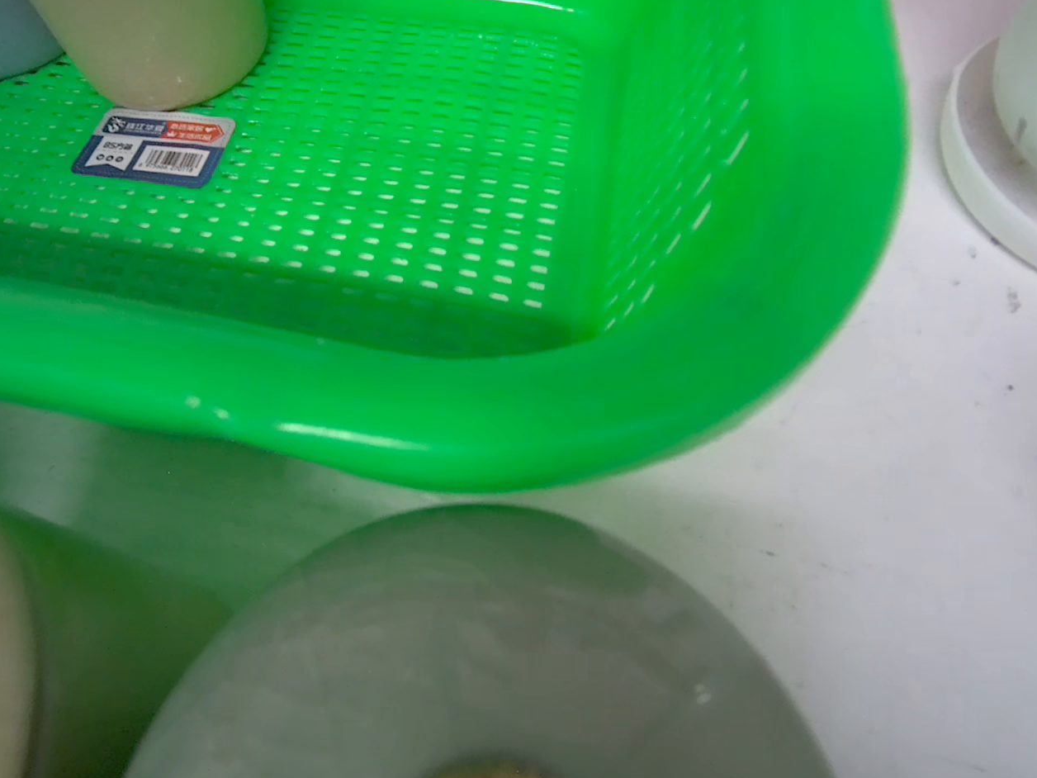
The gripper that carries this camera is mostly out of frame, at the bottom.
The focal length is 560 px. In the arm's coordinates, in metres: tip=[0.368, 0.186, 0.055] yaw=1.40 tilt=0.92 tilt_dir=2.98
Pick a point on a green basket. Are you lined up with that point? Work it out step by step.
Green basket: at (535, 227)
Going straight down, the gripper lands at: (478, 740)
Gap right in the image ≈ 0.019 m
Gap up in the image ≈ 0.148 m
Image right, in the arm's axes = (cos(yaw), sin(yaw)) = (cos(1.40), sin(1.40)) = (0.170, 0.985)
Image up, in the arm's axes = (-sin(yaw), cos(yaw)) = (-0.985, 0.170)
Move = gap right · image right + gap up · image up = 0.019 · (0.170, 0.985) + 0.148 · (-0.985, 0.170) = (-0.143, 0.044) m
Target = tip + move = (0.368, 0.186) + (-0.143, 0.044) = (0.225, 0.230) m
Length of the move = √((-0.143)² + 0.044²) = 0.150 m
Lined up (within 0.02 m)? 0.150 ≥ 0.02, so no
